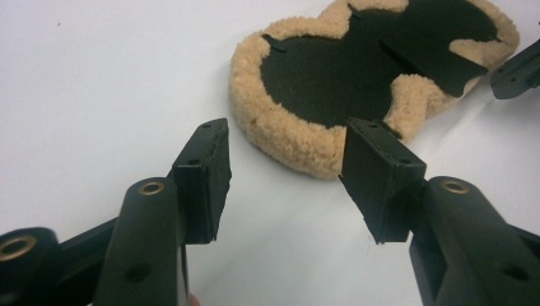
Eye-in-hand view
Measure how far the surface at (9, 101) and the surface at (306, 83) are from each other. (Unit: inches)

7.3

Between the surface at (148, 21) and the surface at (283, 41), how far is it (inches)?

4.8

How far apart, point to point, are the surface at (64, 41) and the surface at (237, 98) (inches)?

5.8

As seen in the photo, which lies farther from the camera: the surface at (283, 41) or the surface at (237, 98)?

surface at (283, 41)

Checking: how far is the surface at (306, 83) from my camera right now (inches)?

7.1

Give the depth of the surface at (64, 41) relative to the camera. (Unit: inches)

8.1

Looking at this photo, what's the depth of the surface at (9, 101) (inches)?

6.7

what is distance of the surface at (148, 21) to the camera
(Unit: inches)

9.2

